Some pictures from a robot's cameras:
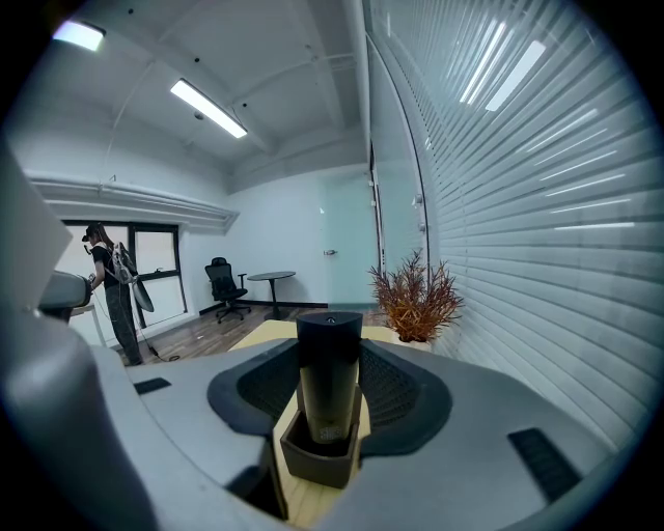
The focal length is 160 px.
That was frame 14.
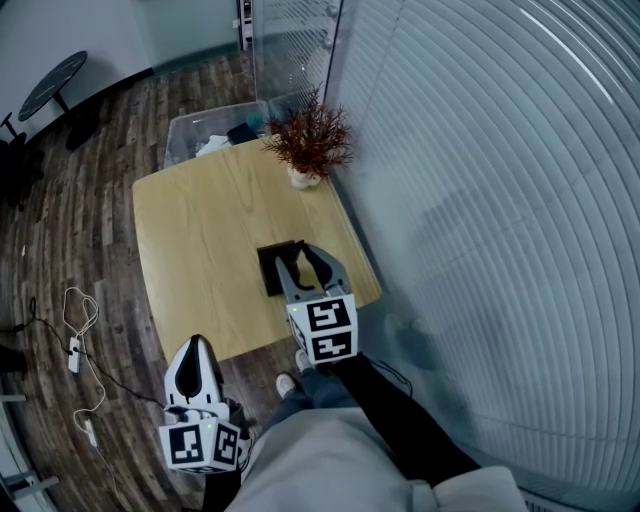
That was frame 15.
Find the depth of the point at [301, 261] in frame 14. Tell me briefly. Roughly 2.8 metres from the viewpoint.
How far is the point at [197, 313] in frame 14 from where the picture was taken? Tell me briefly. 2.5 metres.
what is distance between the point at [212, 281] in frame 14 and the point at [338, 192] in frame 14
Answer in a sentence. It's about 2.7 metres.
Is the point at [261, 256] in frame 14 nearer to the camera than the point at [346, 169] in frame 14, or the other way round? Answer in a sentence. The point at [346, 169] in frame 14 is nearer the lens.
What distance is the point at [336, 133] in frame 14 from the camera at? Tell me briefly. Roughly 2.5 metres from the viewpoint.
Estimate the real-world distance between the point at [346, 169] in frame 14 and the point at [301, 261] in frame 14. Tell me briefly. Just about 1.8 metres.
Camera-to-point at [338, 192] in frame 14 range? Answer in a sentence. The camera is 2.5 metres from the point at [338, 192] in frame 14.
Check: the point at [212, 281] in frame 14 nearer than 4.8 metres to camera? Yes.
